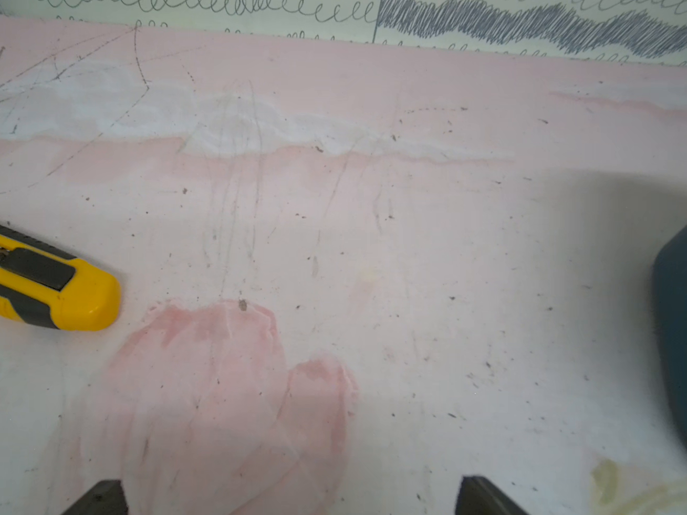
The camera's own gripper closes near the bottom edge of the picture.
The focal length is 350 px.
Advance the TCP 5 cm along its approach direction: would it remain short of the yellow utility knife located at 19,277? yep
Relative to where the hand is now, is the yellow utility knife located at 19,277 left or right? left
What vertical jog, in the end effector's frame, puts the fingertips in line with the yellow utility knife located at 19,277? up by 2.7 cm
